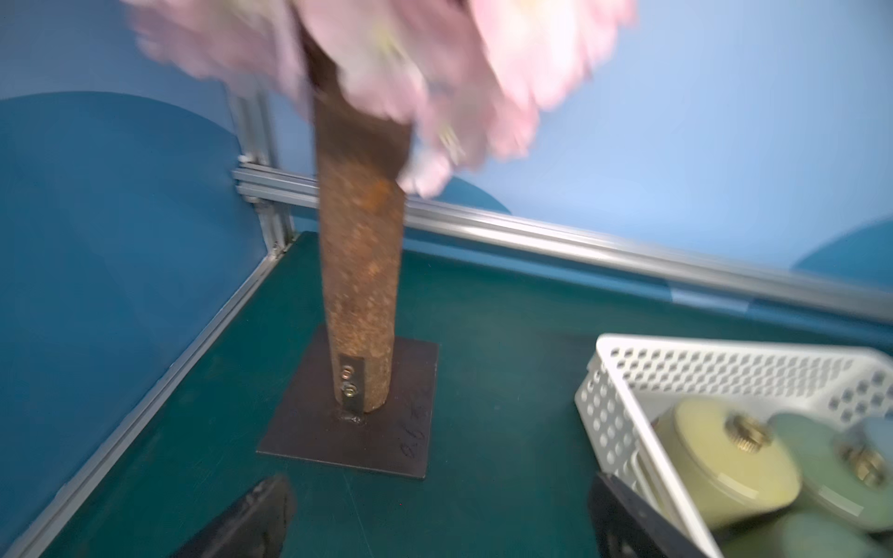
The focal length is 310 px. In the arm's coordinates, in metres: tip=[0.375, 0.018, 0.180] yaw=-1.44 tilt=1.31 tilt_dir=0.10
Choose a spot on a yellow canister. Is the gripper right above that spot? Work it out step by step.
Yellow canister: at (736, 468)
Where the gripper would land: below the image
Offset right in the image ~ 0.206 m
Offset up in the image ~ 0.047 m
Image right, in the arm's axes = (cos(yaw), sin(yaw)) = (cos(-1.44), sin(-1.44)) = (0.130, -0.991)
Image up, in the arm's axes = (-sin(yaw), cos(yaw)) = (0.991, 0.130)
Move = offset right * image right + offset up * image up = 0.206 * (0.130, -0.991) + 0.047 * (0.991, 0.130) = (0.073, -0.198) m
New position = tip + move = (0.375, 0.018) + (0.073, -0.198) = (0.448, -0.180) m
Distance to move = sqrt(0.073**2 + (-0.198)**2) = 0.211 m
Lined up (within 0.02 m)? 0.211 >= 0.02, so no
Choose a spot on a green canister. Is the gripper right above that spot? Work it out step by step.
Green canister: at (801, 535)
Where the gripper would land: below the image
Offset right in the image ~ 0.225 m
Offset up in the image ~ 0.014 m
Image right, in the arm's axes = (cos(yaw), sin(yaw)) = (cos(-1.44), sin(-1.44)) = (0.130, -0.991)
Image up, in the arm's axes = (-sin(yaw), cos(yaw)) = (0.991, 0.130)
Move = offset right * image right + offset up * image up = 0.225 * (0.130, -0.991) + 0.014 * (0.991, 0.130) = (0.043, -0.221) m
New position = tip + move = (0.375, 0.018) + (0.043, -0.221) = (0.418, -0.203) m
Distance to move = sqrt(0.043**2 + (-0.221)**2) = 0.225 m
Lined up (within 0.02 m)? 0.225 >= 0.02, so no
